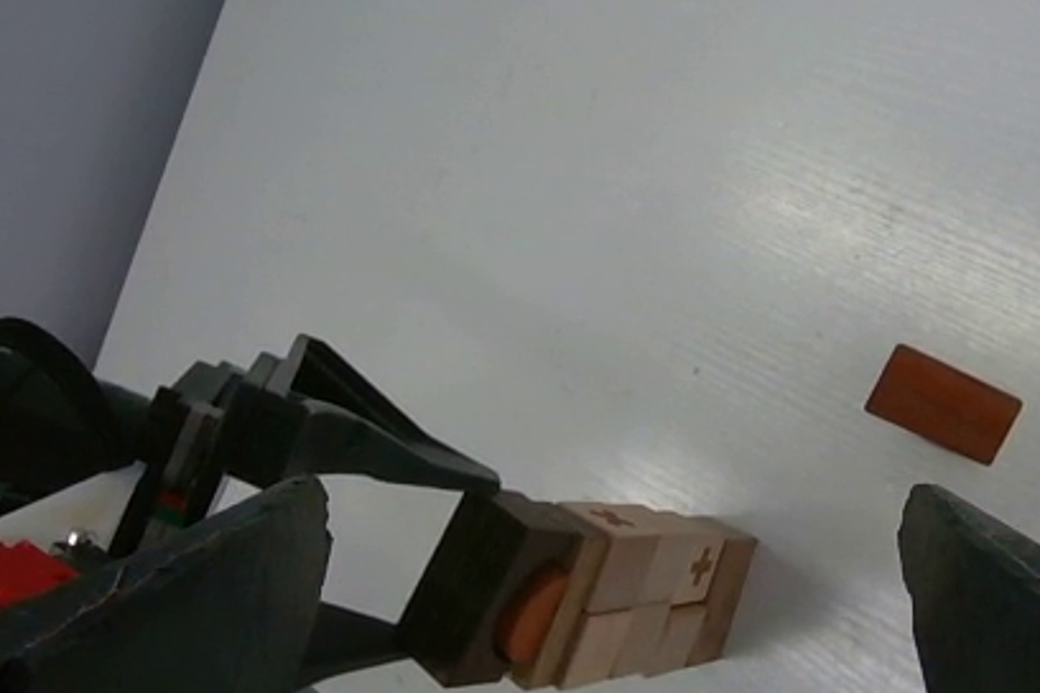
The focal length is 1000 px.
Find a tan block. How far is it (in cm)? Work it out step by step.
Position in the image: (602, 635)
Edges: (580, 686), (610, 615)
Apparent span = sqrt((610 - 580)^2 + (686 - 615)^2) = 77 px
True span: about 2.8 cm
Depth = focal length * true span / apparent span = 1000 * 2.8 / 77 = 36.4 cm
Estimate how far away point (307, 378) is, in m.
0.306
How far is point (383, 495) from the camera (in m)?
0.586
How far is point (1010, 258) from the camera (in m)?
0.404
